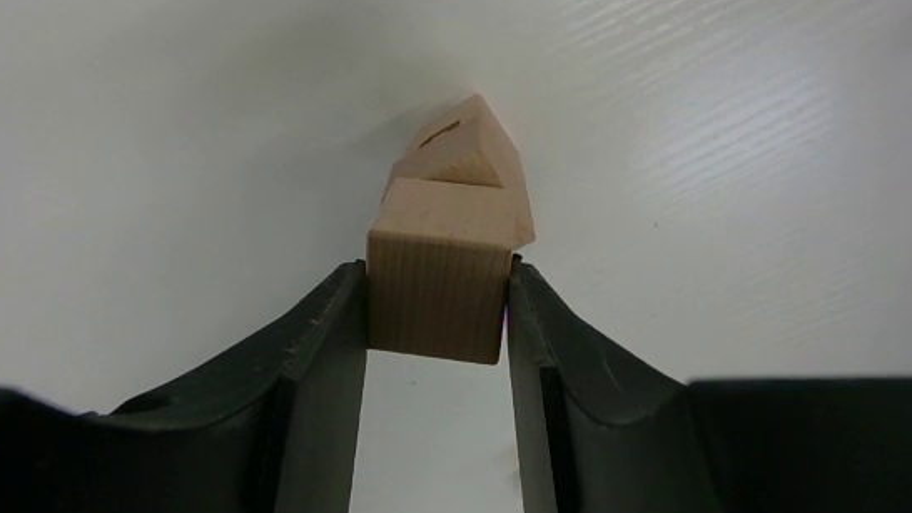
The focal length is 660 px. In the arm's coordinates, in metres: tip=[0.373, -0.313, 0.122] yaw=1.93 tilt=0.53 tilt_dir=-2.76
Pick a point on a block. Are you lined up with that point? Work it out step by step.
Block: pixel (438, 284)
Where the gripper would land: (436, 272)
Gap right in the image ~ 0.001 m
Gap up in the image ~ 0.005 m
Image right, in the arm's axes = (cos(yaw), sin(yaw)) = (cos(1.93), sin(1.93)) = (-0.352, 0.936)
Image up, in the arm's axes = (-sin(yaw), cos(yaw)) = (-0.936, -0.352)
Move = gap right * image right + gap up * image up = 0.001 * (-0.352, 0.936) + 0.005 * (-0.936, -0.352) = (-0.005, -0.001) m
Target = tip + move = (0.373, -0.313) + (-0.005, -0.001) = (0.368, -0.314) m
Length of the move = sqrt((-0.005)**2 + (-0.001)**2) = 0.005 m
Lined up (within 0.02 m)? 0.005 < 0.02, so yes
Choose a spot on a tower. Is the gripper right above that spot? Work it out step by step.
Tower: pixel (471, 147)
Where the gripper would land: (436, 272)
Gap right in the image ~ 0.008 m
Gap up in the image ~ 0.023 m
Image right, in the arm's axes = (cos(yaw), sin(yaw)) = (cos(1.93), sin(1.93)) = (-0.352, 0.936)
Image up, in the arm's axes = (-sin(yaw), cos(yaw)) = (-0.936, -0.352)
Move = gap right * image right + gap up * image up = 0.008 * (-0.352, 0.936) + 0.023 * (-0.936, -0.352) = (-0.024, -0.001) m
Target = tip + move = (0.373, -0.313) + (-0.024, -0.001) = (0.349, -0.314) m
Length of the move = sqrt((-0.024)**2 + (-0.001)**2) = 0.024 m
Lined up (within 0.02 m)? 0.024 >= 0.02, so no
